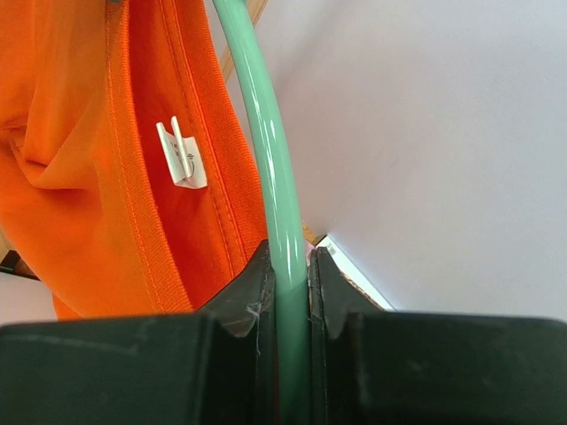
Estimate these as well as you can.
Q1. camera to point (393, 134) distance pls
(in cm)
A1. 48.5 cm

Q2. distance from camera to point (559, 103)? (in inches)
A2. 14.1 in

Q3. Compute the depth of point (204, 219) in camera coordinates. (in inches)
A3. 6.5 in

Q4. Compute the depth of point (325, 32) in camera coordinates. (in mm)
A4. 470 mm

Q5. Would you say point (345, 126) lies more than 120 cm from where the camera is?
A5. no

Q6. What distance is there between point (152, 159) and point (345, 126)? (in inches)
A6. 15.5 in

